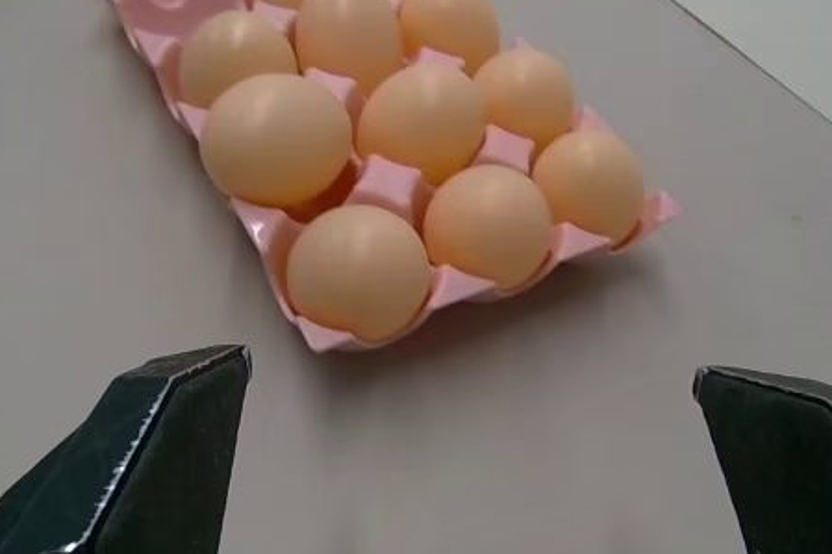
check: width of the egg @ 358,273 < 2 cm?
nope

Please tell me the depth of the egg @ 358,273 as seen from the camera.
196 mm

